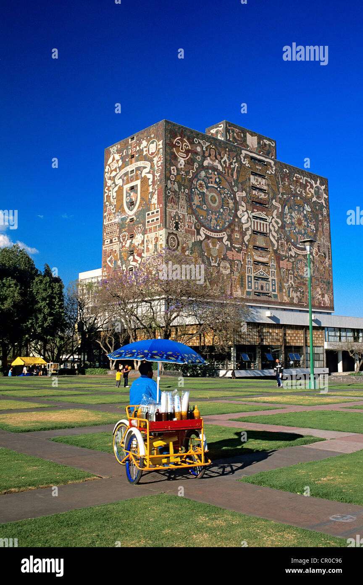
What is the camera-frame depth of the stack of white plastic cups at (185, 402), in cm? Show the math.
Edge pixels: (185, 391), (184, 411)
Physical size across the view ≈ 33.2 cm
Size in the image = sqrt((185 - 184)^2 + (411 - 391)^2) = 20 px
Focal length ≈ 470 px
Depth = focal length * physical size / size in the image = 470 * 33.2 / 20 = 780.2 cm
